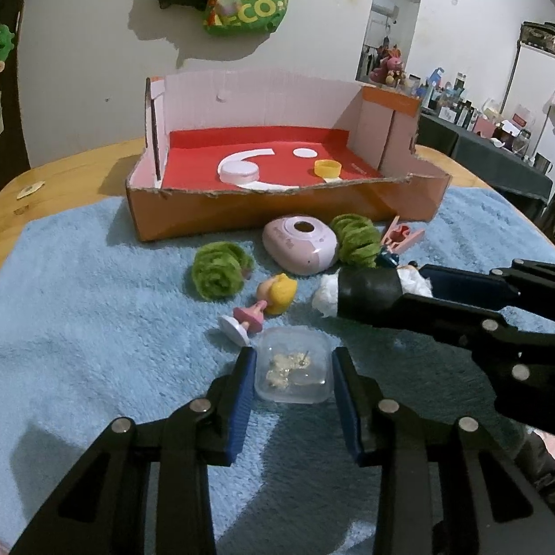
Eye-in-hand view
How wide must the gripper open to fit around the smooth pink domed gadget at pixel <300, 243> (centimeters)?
4.8cm
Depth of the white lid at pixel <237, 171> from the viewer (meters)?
0.246m
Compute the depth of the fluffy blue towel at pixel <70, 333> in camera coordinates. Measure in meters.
0.120m
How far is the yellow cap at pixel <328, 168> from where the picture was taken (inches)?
11.1in
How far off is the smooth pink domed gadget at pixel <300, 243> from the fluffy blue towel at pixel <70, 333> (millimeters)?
154mm
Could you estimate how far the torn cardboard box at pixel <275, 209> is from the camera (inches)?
7.2in
